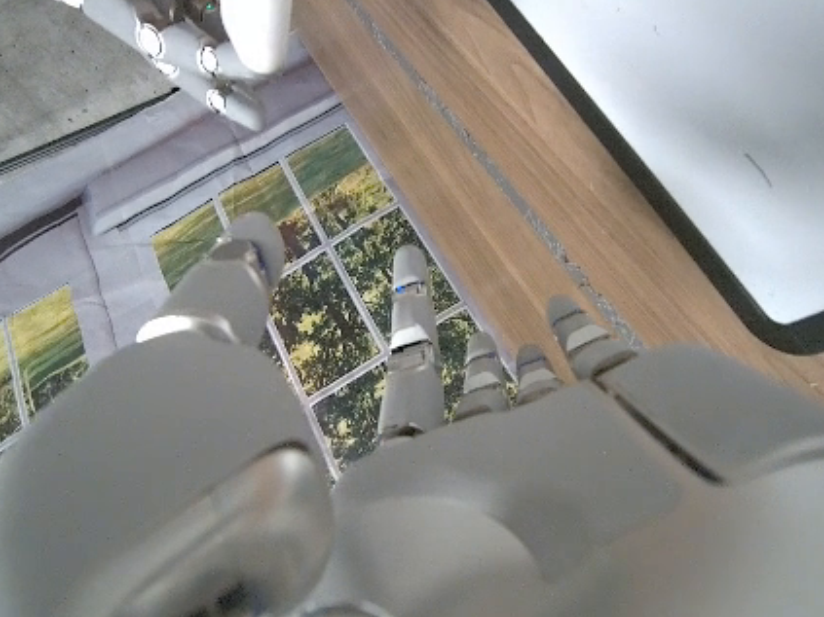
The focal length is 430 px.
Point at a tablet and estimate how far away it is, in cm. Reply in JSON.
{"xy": [815, 109], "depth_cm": 13.6}
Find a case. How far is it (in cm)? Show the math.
Position in the image: (256, 2)
Edges: (221, 12), (291, 12)
Size in the image = 291 - 221 = 70 px
True size ≈ 3.2 cm
Distance = focal length · true size / size in the image = 430 · 3.2 / 70 = 19.7 cm
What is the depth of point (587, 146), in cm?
25.2
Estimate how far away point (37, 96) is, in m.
0.778
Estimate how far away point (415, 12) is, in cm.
36.6
